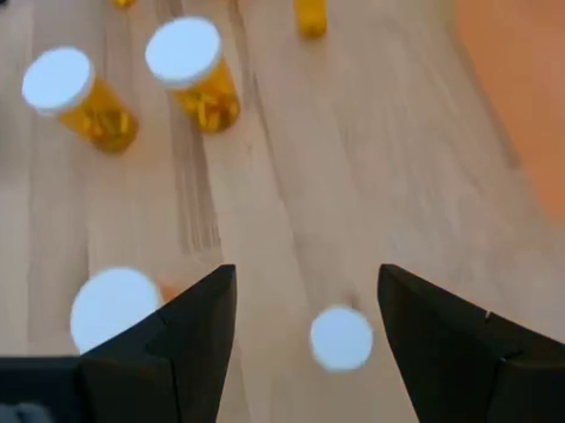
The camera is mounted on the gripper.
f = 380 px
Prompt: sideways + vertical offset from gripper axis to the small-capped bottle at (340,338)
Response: right: 2.0 cm, down: 5.4 cm

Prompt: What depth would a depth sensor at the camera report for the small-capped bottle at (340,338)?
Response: 16.7 cm

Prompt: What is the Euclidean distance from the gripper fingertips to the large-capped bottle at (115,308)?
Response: 11.2 cm

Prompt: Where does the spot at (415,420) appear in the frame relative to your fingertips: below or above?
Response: below

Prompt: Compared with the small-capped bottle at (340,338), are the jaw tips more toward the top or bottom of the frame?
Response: top

